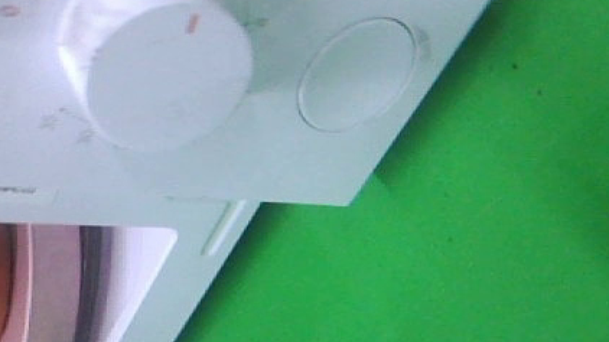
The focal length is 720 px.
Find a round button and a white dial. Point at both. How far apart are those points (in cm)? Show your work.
Round button: pixel (360, 78), depth ≈ 18.3 cm
White dial: pixel (155, 46), depth ≈ 13.2 cm
Offset across the image ≈ 4.6 cm
Depth offset = 18.3 - 13.2 = 5.1 cm
Distance = √(offset across the image² + depth offset²) = √(4.6² + 5.1²) = 6.9 cm
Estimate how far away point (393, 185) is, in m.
0.232
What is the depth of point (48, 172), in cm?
16.4
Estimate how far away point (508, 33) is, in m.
0.199
